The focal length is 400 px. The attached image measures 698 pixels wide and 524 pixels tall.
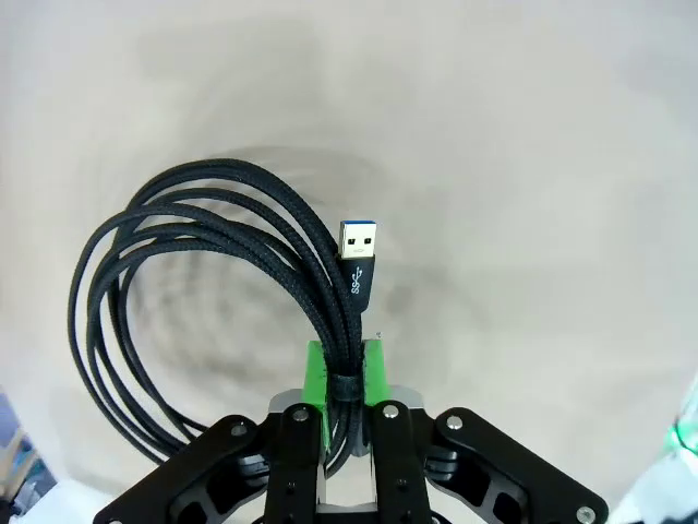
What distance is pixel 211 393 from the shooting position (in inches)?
8.90

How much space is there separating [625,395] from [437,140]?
19.0 centimetres

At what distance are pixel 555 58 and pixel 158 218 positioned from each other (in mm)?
194

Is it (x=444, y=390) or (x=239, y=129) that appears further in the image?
(x=444, y=390)

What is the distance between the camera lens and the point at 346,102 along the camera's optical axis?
153mm

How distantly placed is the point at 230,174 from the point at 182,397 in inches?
6.37

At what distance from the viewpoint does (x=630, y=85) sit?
5.10 inches

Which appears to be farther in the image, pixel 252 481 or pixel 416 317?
pixel 416 317

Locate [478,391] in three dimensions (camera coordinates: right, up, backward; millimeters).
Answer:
(71, -67, -200)

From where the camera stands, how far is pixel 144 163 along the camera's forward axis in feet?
0.570

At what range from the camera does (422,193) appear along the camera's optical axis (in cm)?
16.4

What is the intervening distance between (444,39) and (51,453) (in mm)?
503

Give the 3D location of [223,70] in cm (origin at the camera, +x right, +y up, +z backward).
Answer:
(-5.5, 8.7, -15.2)

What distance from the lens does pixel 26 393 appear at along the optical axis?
27.6cm

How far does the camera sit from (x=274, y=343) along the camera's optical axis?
204 mm

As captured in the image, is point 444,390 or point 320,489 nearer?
point 320,489

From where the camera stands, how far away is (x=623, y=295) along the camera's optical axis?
6.62 inches
